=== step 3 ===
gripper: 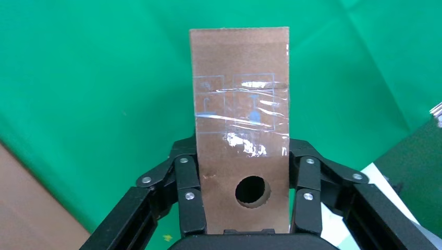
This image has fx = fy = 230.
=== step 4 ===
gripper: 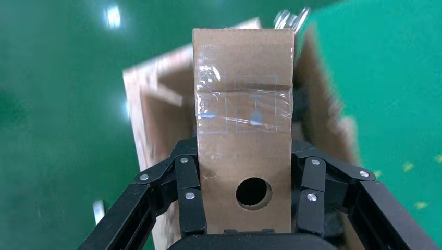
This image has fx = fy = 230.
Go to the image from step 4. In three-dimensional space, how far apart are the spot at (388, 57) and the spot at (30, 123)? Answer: 96.2 cm
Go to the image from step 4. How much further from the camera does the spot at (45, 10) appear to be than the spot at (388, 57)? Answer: 21.0 cm
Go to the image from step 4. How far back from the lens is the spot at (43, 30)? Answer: 68.0 cm
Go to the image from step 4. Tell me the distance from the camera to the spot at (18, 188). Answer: 68.8 cm
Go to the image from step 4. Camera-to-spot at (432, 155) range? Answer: 44.8 cm
